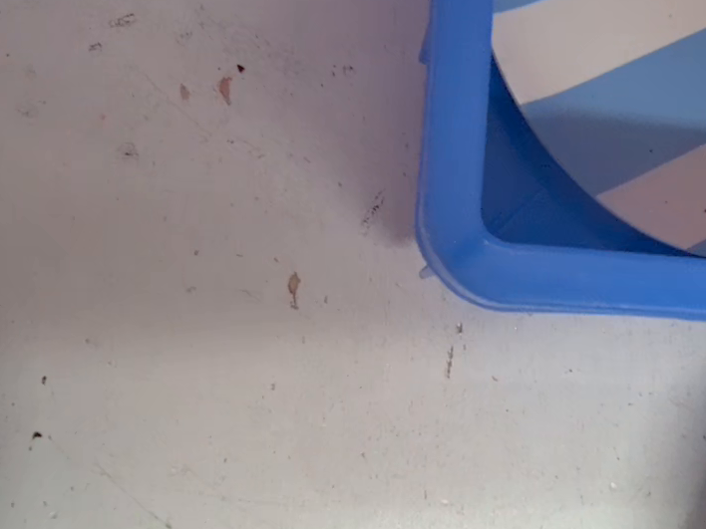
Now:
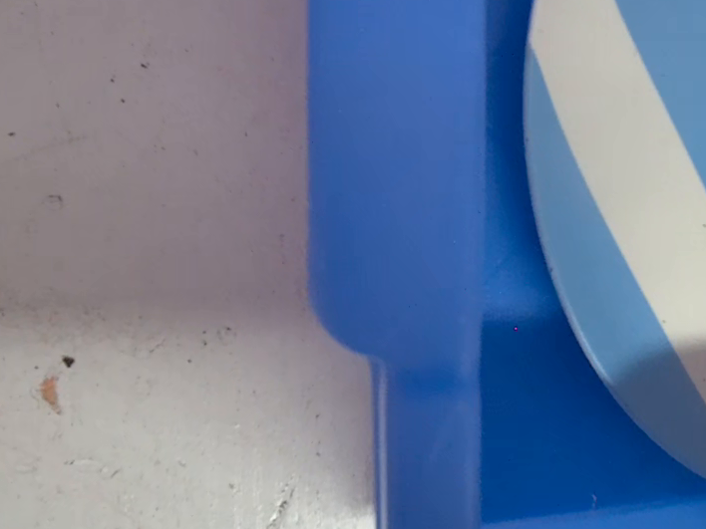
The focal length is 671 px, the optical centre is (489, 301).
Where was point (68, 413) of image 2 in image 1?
[234, 106]
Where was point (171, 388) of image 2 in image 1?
[306, 101]
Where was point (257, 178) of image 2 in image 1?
out of view
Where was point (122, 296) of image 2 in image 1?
[282, 30]
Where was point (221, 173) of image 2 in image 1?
out of view
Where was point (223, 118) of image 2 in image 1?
out of view
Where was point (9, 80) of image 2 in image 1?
out of view
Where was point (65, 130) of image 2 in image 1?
out of view
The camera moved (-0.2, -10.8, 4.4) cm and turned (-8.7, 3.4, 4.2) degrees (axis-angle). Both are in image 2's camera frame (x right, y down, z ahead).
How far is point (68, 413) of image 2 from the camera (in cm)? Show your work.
Same point in image 1: (234, 106)
Lens distortion: small, but non-square pixels can throw off triangulation
Depth by eye ≈ 15.5 cm
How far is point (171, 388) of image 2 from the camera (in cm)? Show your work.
Same point in image 1: (306, 101)
Lens distortion: small, but non-square pixels can throw off triangulation
Depth by eye ≈ 16.1 cm
